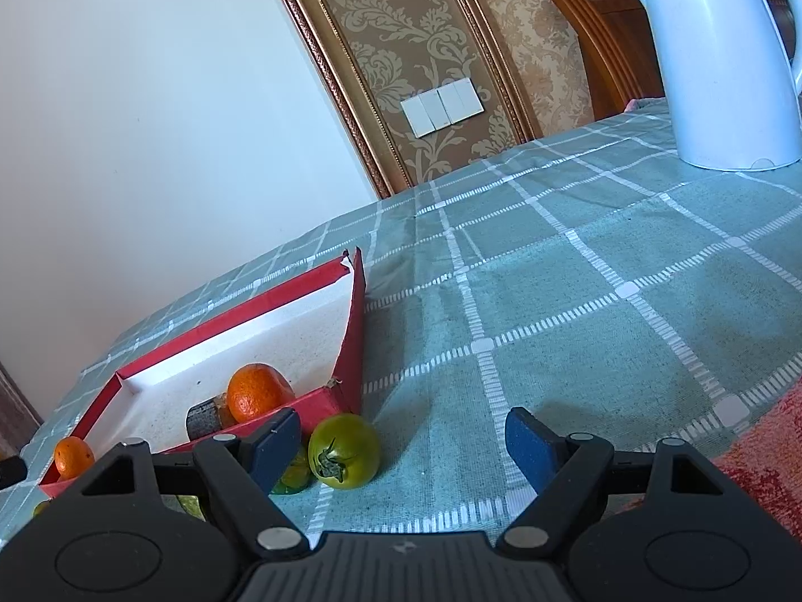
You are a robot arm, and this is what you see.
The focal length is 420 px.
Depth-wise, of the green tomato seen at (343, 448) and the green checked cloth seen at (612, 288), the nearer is the green tomato.
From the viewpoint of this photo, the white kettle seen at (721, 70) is nine inches away.
